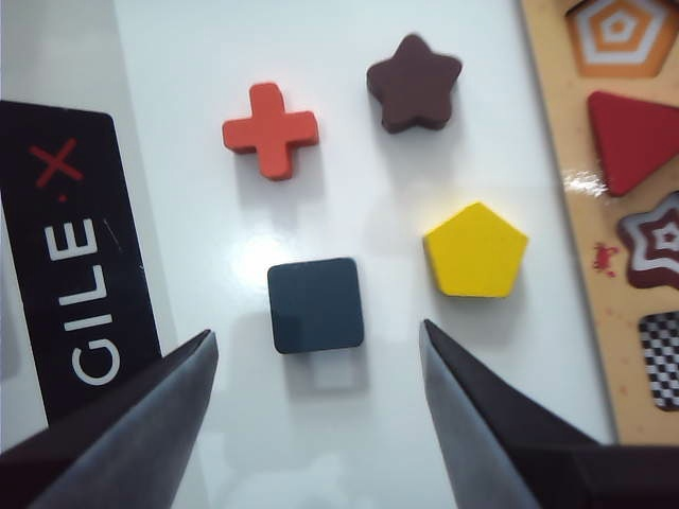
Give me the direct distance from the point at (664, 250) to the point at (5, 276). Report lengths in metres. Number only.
0.267

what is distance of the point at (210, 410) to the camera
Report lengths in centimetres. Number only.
20.4

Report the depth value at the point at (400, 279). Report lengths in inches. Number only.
7.8

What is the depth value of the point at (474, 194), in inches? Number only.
7.7

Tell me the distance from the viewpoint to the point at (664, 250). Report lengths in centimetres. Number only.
17.7

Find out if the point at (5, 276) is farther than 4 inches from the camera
yes

